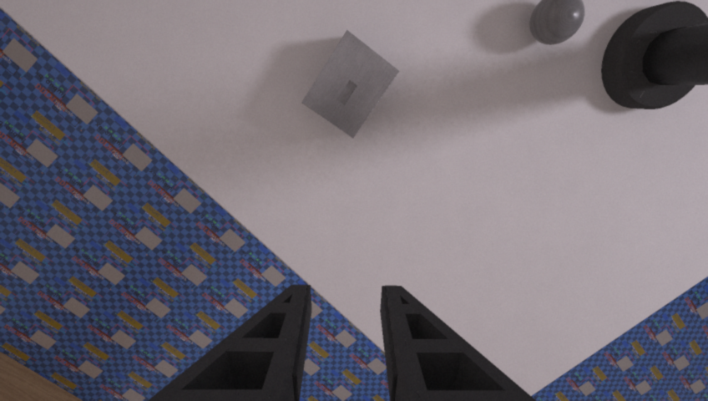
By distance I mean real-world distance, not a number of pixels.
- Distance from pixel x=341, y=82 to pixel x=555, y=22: 7.0 inches
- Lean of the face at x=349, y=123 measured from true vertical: 90 deg
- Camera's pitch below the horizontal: 71 deg
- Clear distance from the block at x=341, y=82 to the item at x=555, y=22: 4.7 inches
